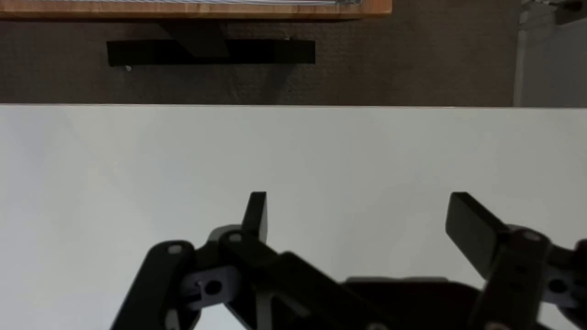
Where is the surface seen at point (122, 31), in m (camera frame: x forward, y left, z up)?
(1.146, 0.588, 0.459)

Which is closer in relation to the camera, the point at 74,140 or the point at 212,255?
the point at 212,255

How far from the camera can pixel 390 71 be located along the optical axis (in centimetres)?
128.0

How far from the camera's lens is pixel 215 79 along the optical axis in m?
1.21

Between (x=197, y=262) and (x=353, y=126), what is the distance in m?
0.37

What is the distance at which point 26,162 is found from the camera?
411 millimetres

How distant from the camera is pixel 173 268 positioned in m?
0.10

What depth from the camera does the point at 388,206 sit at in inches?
19.01

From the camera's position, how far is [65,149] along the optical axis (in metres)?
0.41

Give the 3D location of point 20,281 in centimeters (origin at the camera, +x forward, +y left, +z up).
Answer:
(43.6, 35.5, -14.9)

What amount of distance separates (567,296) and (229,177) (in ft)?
1.25

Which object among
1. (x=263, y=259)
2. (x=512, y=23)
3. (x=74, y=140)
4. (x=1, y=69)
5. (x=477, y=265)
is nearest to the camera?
(x=263, y=259)

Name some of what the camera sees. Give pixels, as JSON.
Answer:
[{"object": "wooden board", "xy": [184, 12]}]

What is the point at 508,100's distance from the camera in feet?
4.44

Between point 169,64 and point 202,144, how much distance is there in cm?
83.7

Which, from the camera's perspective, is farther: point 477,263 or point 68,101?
point 68,101

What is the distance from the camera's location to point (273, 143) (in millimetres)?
446

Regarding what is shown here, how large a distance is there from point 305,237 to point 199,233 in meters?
0.15
